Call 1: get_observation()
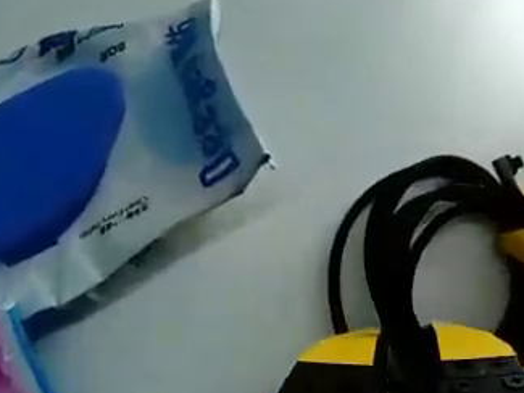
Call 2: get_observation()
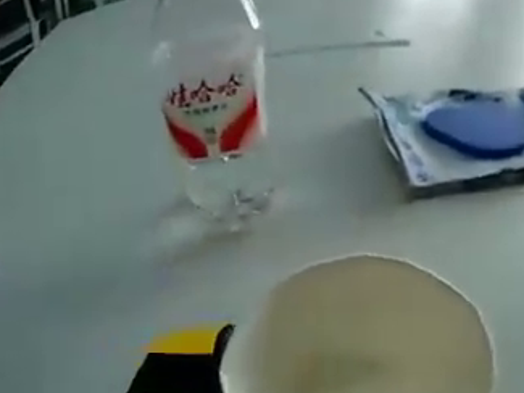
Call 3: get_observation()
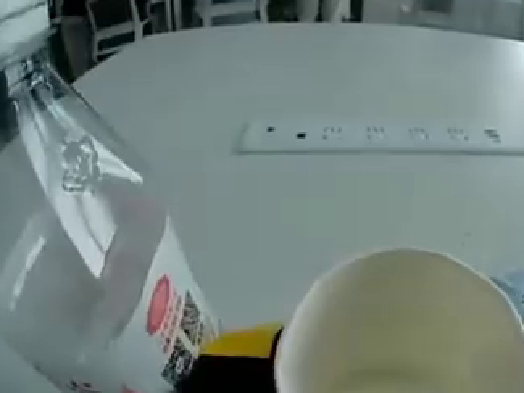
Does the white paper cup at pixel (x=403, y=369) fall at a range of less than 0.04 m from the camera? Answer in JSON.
{"estimate": false}
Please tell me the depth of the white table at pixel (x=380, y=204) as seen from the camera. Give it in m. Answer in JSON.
{"estimate_m": 0.233}
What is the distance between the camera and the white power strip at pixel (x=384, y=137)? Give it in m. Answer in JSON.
{"estimate_m": 0.304}
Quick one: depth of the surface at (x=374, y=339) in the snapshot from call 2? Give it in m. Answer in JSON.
{"estimate_m": 0.092}
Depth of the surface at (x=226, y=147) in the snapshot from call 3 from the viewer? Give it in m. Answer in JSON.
{"estimate_m": 0.323}
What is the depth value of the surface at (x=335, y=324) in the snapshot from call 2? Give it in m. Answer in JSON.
{"estimate_m": 0.096}
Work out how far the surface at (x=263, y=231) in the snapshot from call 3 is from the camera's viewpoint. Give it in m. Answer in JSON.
{"estimate_m": 0.231}
